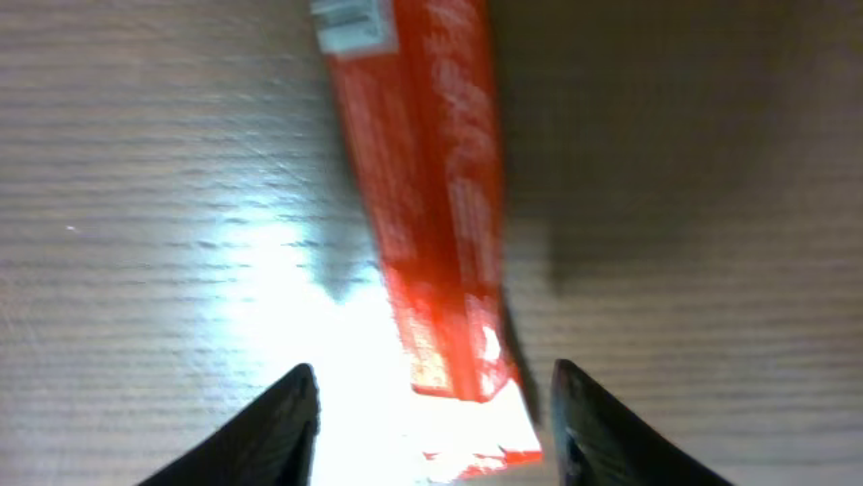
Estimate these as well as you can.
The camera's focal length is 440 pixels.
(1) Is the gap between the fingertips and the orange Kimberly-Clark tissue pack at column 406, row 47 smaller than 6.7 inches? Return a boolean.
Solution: True
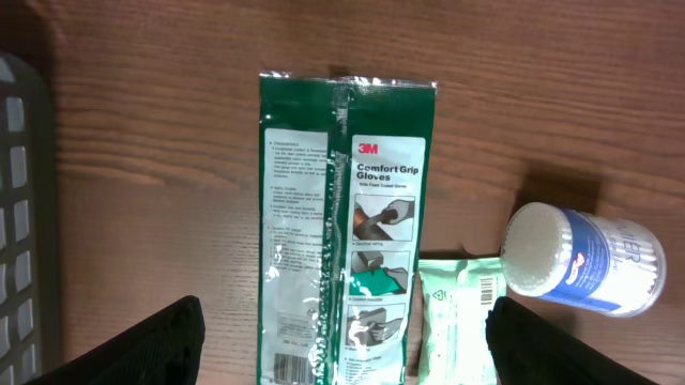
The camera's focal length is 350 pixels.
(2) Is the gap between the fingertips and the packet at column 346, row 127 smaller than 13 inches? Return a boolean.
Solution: True
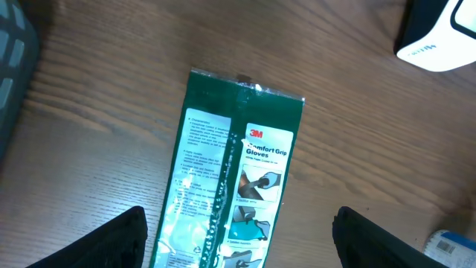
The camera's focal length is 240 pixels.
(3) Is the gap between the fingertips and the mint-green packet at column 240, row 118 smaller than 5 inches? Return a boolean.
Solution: False
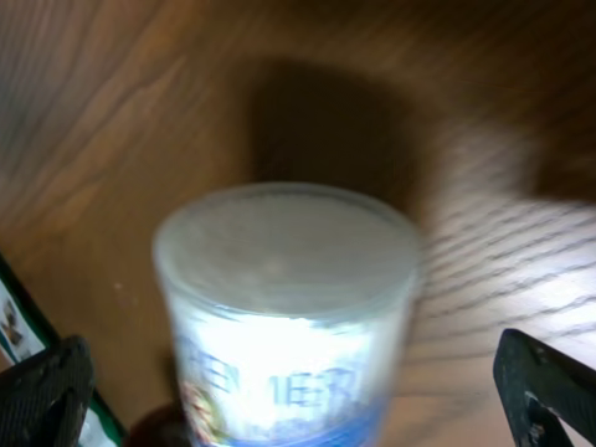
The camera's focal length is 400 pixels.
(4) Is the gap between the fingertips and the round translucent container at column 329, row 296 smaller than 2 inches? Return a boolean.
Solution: True
